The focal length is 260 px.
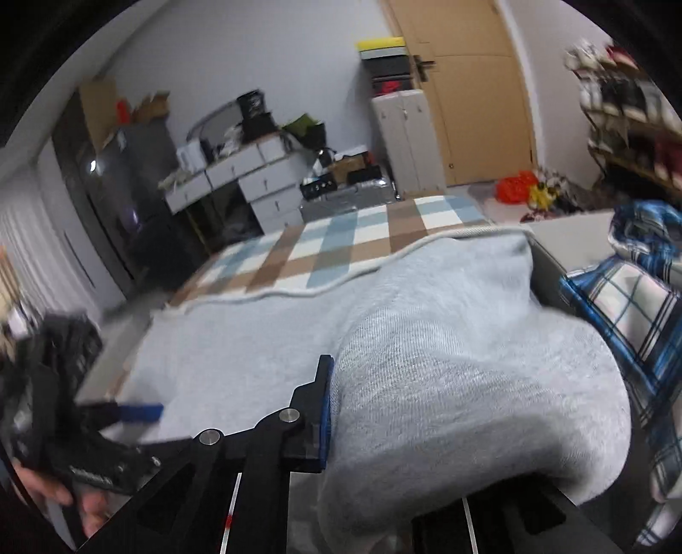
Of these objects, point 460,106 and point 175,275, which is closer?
point 460,106

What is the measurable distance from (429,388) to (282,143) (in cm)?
150.5

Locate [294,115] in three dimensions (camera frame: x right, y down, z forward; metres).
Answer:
(-0.346, -1.181, 1.421)

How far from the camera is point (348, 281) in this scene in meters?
0.29

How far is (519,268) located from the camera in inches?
7.43

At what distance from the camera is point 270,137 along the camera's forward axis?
1.21 meters

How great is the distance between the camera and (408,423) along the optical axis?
2.90 inches

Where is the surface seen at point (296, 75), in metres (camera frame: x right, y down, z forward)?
(-0.329, -1.408, 1.231)

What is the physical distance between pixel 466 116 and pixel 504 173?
1.628ft

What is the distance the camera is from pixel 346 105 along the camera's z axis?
138.0 cm

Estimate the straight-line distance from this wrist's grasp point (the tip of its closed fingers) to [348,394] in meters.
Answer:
0.03

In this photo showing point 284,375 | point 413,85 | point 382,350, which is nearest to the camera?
point 382,350

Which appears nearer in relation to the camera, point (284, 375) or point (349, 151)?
point (284, 375)

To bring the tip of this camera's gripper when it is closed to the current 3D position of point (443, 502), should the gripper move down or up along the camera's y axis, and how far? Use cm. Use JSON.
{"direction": "down", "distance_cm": 2.2}

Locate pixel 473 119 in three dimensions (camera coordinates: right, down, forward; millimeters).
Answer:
(814, -1130, 1281)

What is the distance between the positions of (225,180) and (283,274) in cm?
123.6

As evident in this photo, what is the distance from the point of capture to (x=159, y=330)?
337 mm

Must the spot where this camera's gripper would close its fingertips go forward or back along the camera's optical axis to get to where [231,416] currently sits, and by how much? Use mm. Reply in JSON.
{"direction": "forward", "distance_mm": 61}

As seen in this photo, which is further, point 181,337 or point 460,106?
point 460,106

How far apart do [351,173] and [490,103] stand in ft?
3.64

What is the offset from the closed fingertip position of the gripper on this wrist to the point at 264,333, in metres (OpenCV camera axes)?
(-0.087, 0.004, 0.133)

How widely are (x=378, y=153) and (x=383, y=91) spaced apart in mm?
501

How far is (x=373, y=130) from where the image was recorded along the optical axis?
4.860ft

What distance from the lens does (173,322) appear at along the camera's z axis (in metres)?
0.34

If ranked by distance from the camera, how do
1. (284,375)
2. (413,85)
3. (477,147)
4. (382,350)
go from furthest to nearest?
(477,147) > (413,85) > (284,375) > (382,350)

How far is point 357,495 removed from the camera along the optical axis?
63 mm

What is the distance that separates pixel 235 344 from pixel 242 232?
1.57 metres
